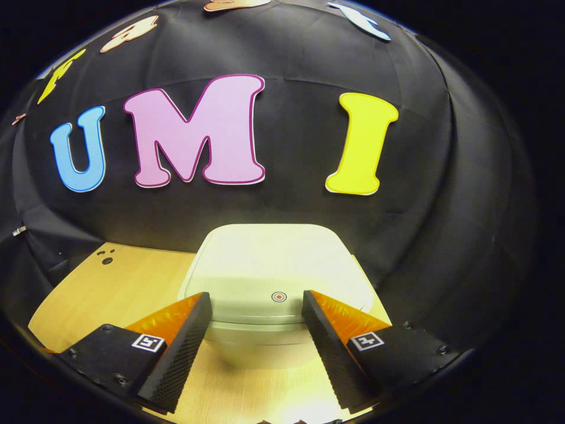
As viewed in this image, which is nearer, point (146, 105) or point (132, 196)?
point (146, 105)

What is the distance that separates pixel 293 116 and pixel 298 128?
33 millimetres

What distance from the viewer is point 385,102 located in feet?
1.126

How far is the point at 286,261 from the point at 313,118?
1.134ft

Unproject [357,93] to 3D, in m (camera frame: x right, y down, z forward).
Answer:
(0.191, -0.316, 0.335)

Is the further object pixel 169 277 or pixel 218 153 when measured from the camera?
pixel 169 277

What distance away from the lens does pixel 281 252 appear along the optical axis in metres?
0.245

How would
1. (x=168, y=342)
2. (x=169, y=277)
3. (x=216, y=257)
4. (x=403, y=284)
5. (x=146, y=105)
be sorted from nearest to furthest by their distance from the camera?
(x=168, y=342) < (x=216, y=257) < (x=146, y=105) < (x=169, y=277) < (x=403, y=284)

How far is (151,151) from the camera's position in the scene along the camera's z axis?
362 millimetres

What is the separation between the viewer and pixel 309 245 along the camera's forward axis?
267mm

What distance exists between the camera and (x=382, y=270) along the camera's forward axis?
0.660 metres

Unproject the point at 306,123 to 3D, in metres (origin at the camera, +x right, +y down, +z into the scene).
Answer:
(0.061, -0.224, 0.379)

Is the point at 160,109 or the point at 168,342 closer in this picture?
the point at 168,342

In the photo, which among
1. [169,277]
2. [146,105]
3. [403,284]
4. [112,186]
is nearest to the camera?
[146,105]

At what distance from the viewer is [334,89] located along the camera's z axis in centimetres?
33.3

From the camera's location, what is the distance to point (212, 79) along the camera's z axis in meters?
0.294

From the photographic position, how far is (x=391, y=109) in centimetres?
35.3

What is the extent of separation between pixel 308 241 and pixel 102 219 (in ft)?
2.421

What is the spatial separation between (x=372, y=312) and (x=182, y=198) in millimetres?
633

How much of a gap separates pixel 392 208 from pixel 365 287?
1.426 ft

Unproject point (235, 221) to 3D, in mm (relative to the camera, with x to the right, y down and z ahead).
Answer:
(-134, 31, 521)

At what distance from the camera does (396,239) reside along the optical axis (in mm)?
583

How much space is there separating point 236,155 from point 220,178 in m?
0.077
